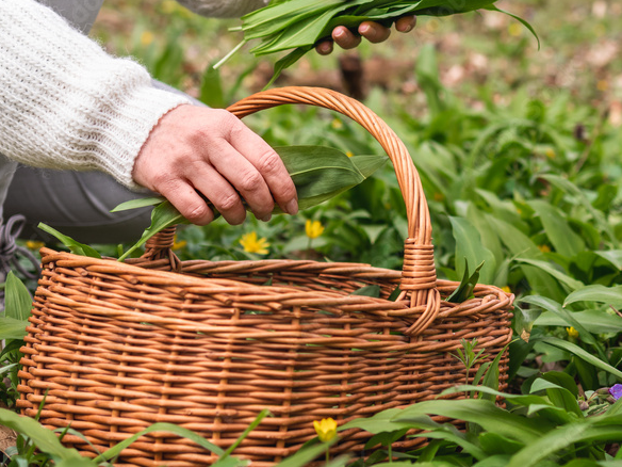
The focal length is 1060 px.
est. length of the wicker basket located at x=248, y=339	36.4 cm
the basket rim located at x=283, y=291 end-to-end length	33.9 cm
distance camera to the wicker basket located at x=248, y=339	74.9 cm
the basket handle located at x=408, y=187 z-depth	80.3 cm
distance camera to the basket rim located at x=283, y=291	75.5 cm
